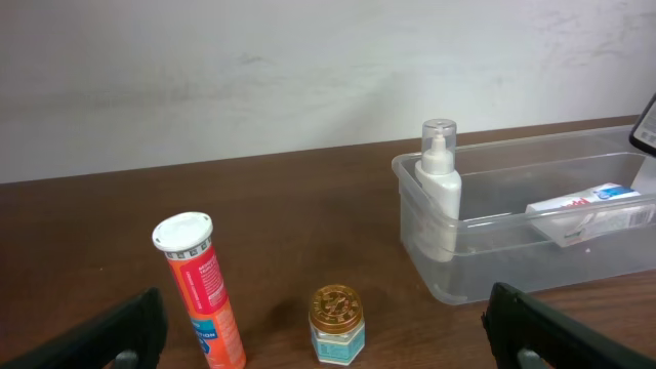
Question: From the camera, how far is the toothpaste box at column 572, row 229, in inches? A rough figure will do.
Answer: 10 inches

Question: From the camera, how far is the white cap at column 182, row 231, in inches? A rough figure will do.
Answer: 8 inches

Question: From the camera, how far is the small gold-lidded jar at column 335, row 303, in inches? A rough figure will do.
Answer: 10 inches

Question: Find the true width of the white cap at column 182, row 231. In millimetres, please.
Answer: 34 millimetres

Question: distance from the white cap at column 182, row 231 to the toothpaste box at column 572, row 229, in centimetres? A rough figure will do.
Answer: 28 centimetres

